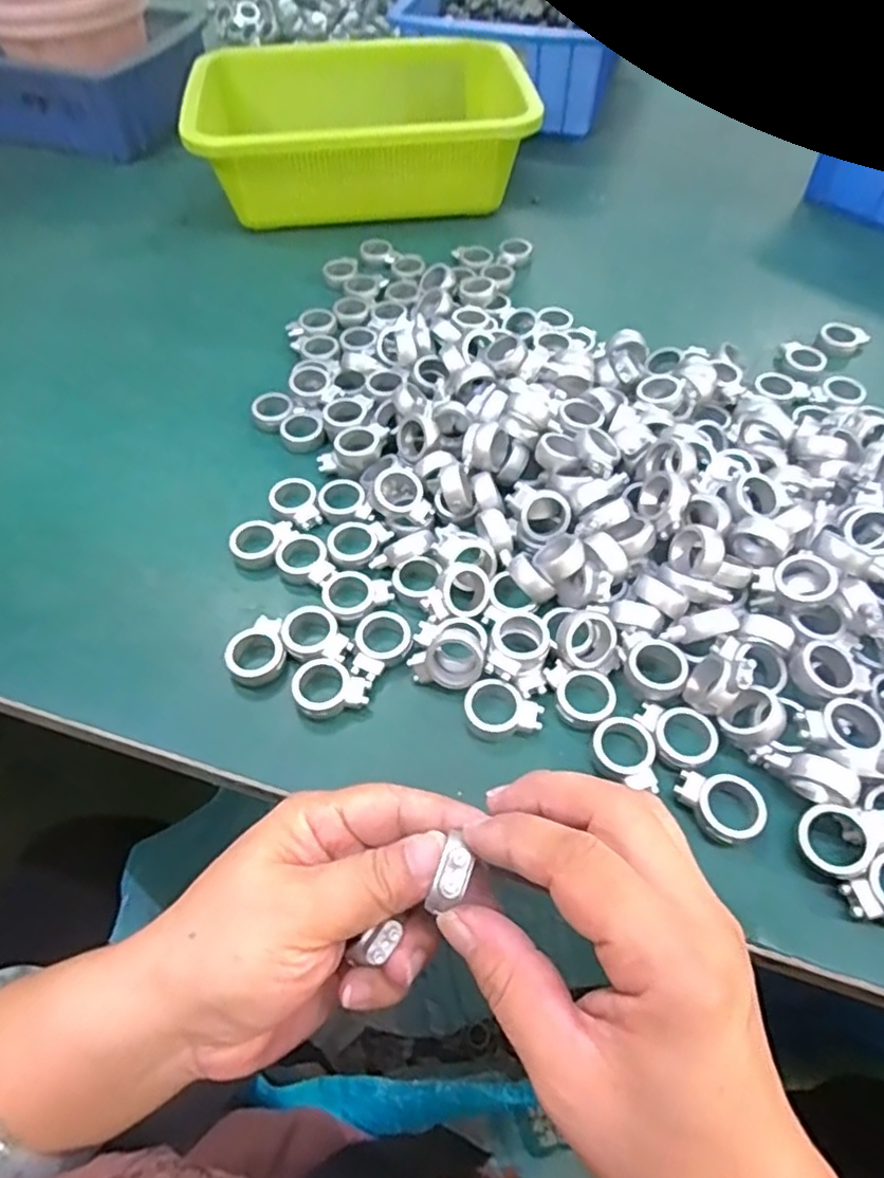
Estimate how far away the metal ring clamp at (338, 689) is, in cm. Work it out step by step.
Endpoints: (290, 689), (371, 689)
Real size: about 3.6 cm
Size in pixels = 371 - 290 = 81 px
Focal length: about 670 px
Distance from the camera = focal length * real size / size in pixels = 670 * 3.6 / 81 = 29.8 cm
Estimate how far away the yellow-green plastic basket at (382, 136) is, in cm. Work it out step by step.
Endpoints: (178, 133), (544, 113)
Real size: about 29.6 cm
Size in pixels = sqrt((544 - 178)^2 + (133 - 113)^2) = 367 px
Distance from the camera = focal length * real size / size in pixels = 670 * 29.6 / 367 = 54.0 cm
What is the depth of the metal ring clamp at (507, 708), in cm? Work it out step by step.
Endpoints: (463, 708), (542, 708)
Real size: about 3.5 cm
Size in pixels = 542 - 463 = 79 px
Distance from the camera = focal length * real size / size in pixels = 670 * 3.5 / 79 = 29.7 cm
